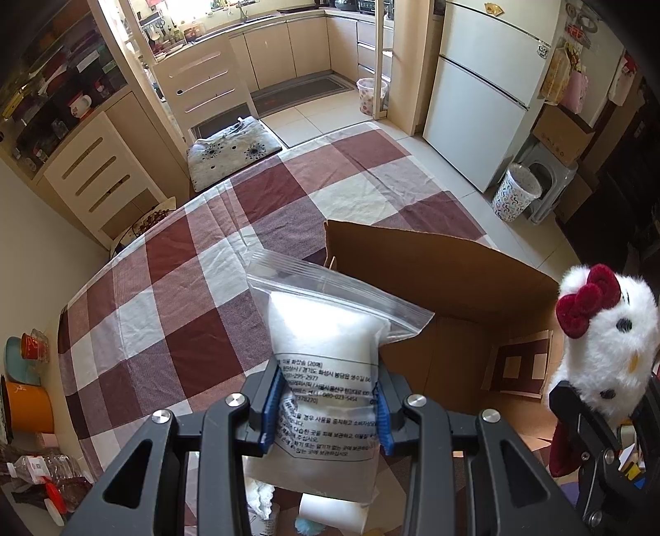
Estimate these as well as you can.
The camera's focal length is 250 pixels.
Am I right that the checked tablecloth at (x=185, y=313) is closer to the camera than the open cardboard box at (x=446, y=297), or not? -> nope
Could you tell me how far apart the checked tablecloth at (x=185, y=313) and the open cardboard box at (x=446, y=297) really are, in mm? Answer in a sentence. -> The open cardboard box at (x=446, y=297) lies at a distance from the checked tablecloth at (x=185, y=313) of about 359 mm.
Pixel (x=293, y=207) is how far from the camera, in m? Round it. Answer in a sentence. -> Pixel (x=293, y=207) is at a depth of 0.40 m.
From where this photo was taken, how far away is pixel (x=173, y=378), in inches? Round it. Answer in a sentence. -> The estimated depth of pixel (x=173, y=378) from the camera is 12 in.
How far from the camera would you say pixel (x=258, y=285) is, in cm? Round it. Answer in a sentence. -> From where the picture was taken, pixel (x=258, y=285) is about 11 cm away.
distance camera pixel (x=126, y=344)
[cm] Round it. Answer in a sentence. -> The camera sees pixel (x=126, y=344) at a depth of 33 cm.
